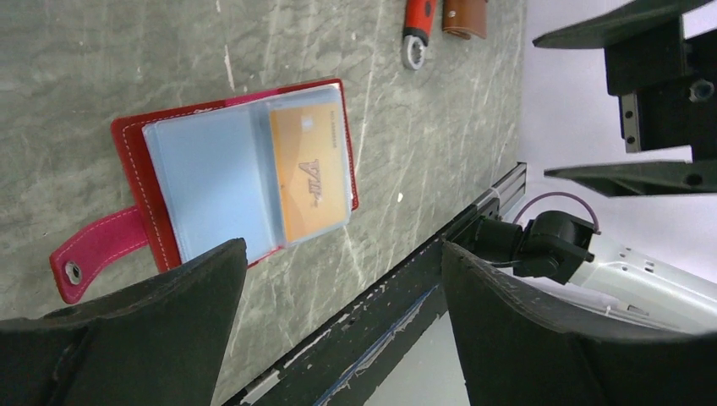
If you index the photo as a matrix with rows counted from the top, does the brown wallet sit in a later row than the tan-orange credit card @ (307, 135)? no
Does moving the brown wallet leftward, as the camera sees it, eat into the gap between it and the tan-orange credit card @ (307, 135)? yes
If you traced a finger across the picture starting from its left side, would it hit the tan-orange credit card @ (307, 135) after the brown wallet? no
If I tell someone to run a cable straight from the camera to one object, which needs less cable, the tan-orange credit card @ (307, 135) or the brown wallet? the tan-orange credit card
